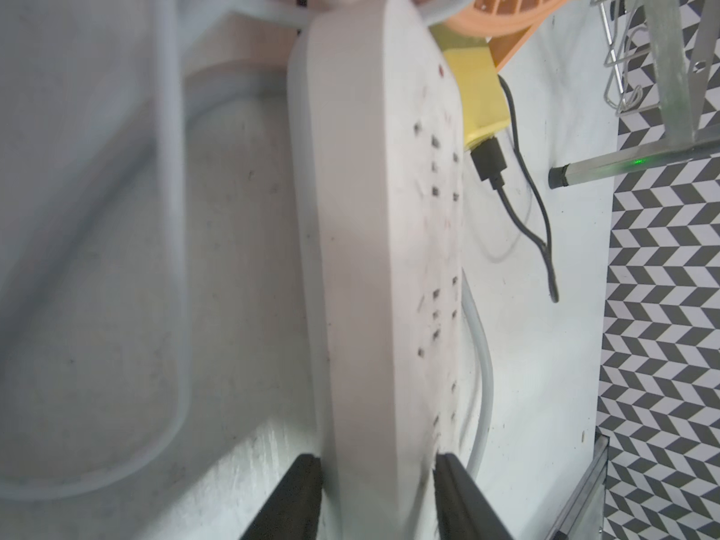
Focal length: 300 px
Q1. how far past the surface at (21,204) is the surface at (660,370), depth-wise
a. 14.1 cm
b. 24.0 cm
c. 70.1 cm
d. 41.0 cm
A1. d. 41.0 cm

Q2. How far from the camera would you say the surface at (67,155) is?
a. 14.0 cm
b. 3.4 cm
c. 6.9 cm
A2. c. 6.9 cm

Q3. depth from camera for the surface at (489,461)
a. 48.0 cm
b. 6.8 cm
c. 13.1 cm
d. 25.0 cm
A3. d. 25.0 cm

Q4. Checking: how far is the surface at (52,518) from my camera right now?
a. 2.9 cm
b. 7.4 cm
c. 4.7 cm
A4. b. 7.4 cm

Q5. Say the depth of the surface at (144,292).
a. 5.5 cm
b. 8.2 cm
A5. b. 8.2 cm

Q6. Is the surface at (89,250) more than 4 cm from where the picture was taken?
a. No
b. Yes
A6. b. Yes

